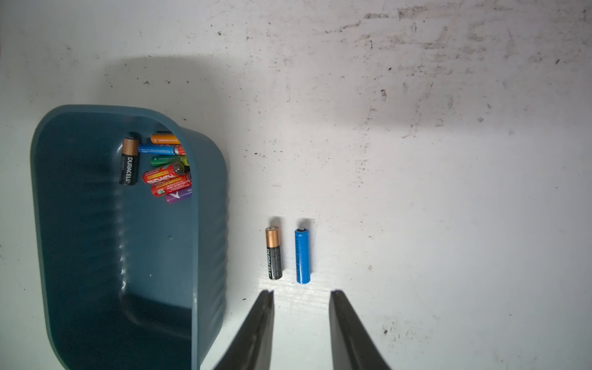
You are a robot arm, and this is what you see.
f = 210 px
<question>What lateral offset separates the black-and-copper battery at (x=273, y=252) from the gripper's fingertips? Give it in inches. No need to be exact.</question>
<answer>From here, 1 inch to the left.</answer>
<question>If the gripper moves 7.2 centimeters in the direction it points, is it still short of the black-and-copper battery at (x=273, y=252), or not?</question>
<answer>Yes.</answer>
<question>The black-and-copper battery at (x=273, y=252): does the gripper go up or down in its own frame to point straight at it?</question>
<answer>You'd move down.</answer>
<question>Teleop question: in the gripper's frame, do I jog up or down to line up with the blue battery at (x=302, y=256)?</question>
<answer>It's down.</answer>
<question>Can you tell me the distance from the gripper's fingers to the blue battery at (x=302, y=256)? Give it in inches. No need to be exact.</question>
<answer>My estimate: 4 inches.</answer>
